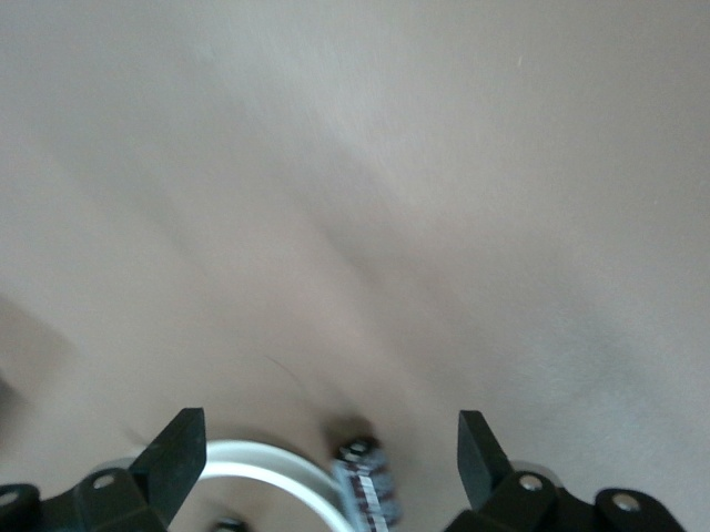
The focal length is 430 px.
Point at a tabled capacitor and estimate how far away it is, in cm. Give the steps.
Pixel: (361, 471)
Opposite edges: (341, 494), (393, 478)
Size in pixels = √((393 - 341)² + (494 - 478)²) = 54 px
True size ≈ 3.0 cm
Distance = focal length × true size / size in pixels = 430 × 3.0 / 54 = 23.9 cm
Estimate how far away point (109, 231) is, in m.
0.256
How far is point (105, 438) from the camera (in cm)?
28.0
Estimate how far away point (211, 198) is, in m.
0.245
